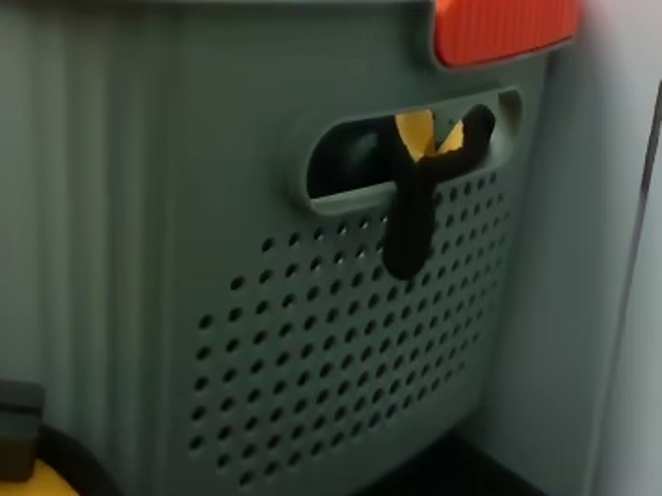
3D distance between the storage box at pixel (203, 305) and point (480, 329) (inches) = 6.7
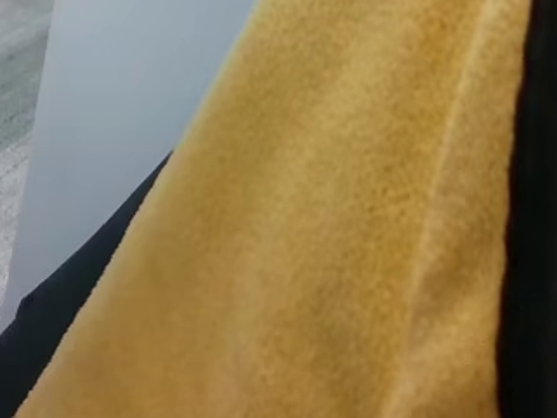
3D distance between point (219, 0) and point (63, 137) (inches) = 9.1
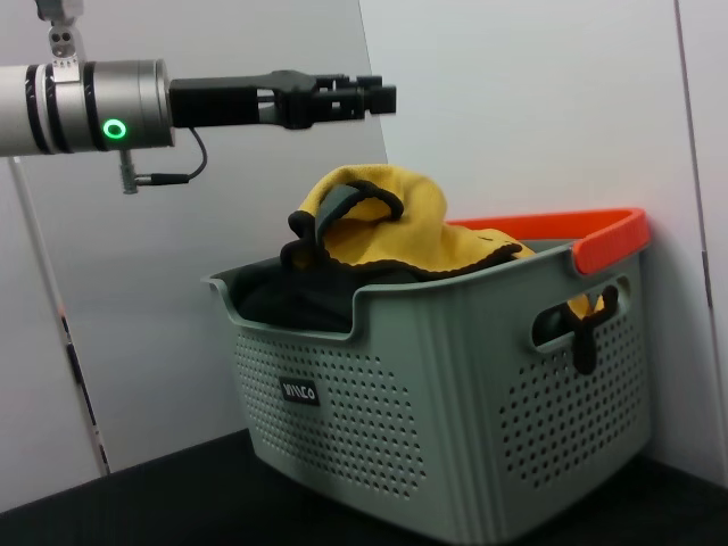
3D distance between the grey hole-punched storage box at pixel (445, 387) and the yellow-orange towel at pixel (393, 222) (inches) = 5.3
